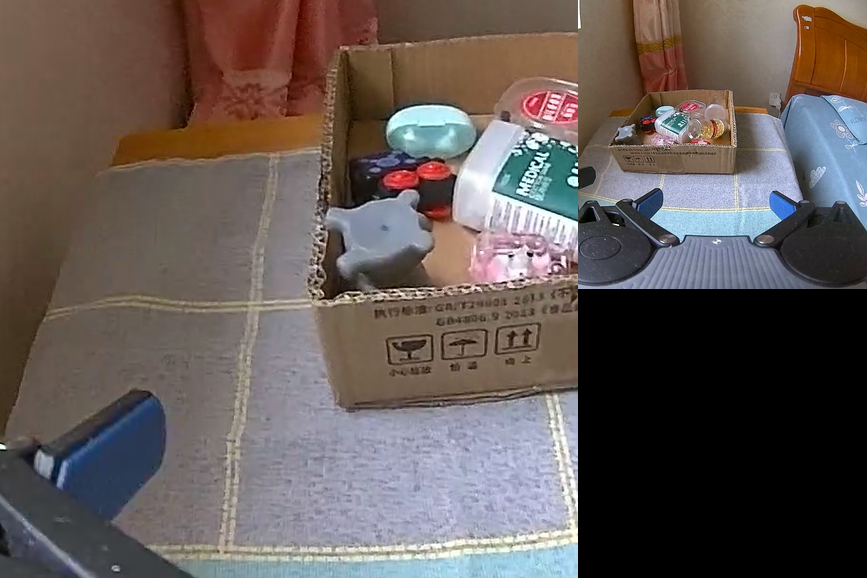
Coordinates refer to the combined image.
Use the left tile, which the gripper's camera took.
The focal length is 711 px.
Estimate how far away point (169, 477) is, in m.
0.313
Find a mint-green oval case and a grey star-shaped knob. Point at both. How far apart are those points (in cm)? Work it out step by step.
Mint-green oval case: pixel (430, 130), depth ~ 46.2 cm
Grey star-shaped knob: pixel (380, 249), depth ~ 30.6 cm
Offset in the image plane ~ 7.9 cm
Depth offset = 46.2 - 30.6 = 15.6 cm
Total distance = sqrt(offset in the image plane**2 + depth offset**2) = sqrt(7.9**2 + 15.6**2) = 17.5 cm
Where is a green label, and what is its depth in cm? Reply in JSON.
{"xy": [537, 187], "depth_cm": 36.9}
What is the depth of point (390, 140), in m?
0.470
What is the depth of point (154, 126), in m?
0.798
